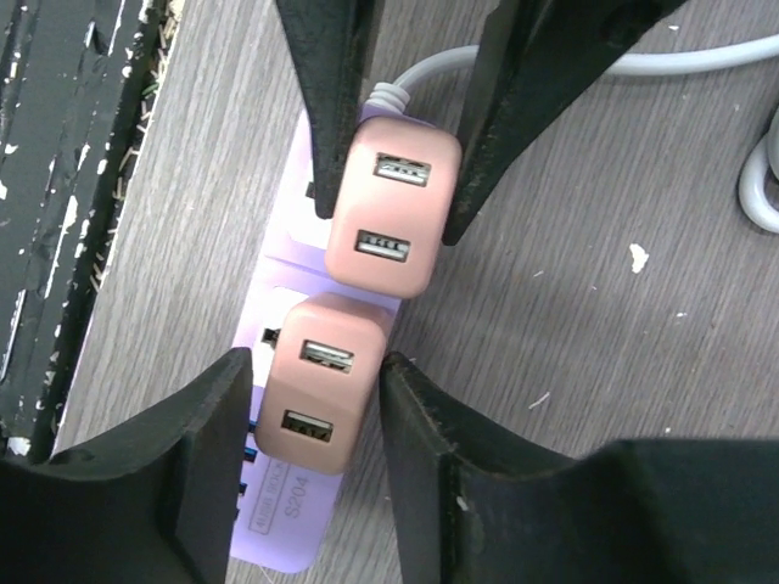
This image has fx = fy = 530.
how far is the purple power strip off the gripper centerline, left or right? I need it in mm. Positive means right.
-8
